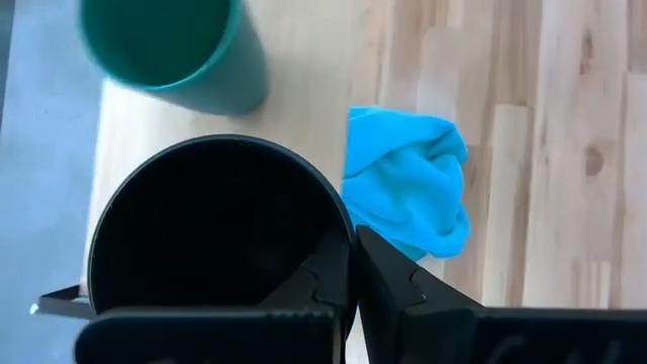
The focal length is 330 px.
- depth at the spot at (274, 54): 0.252 meters
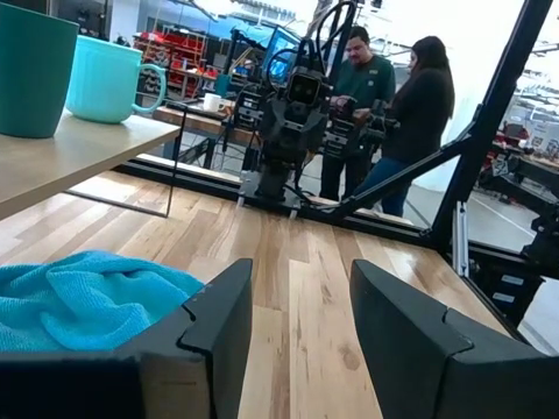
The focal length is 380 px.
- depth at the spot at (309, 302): 0.472 meters
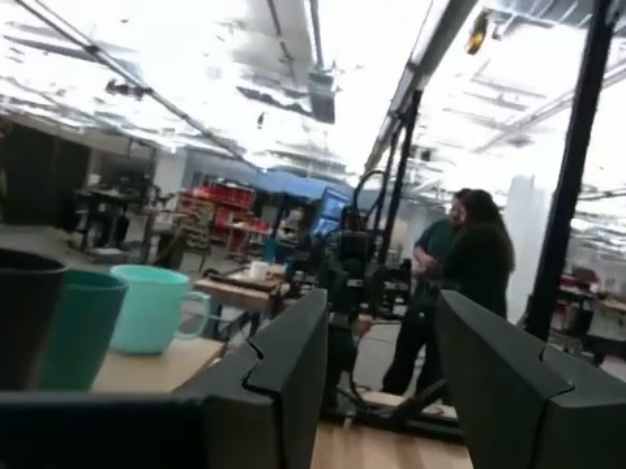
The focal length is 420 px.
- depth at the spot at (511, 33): 3.142 meters
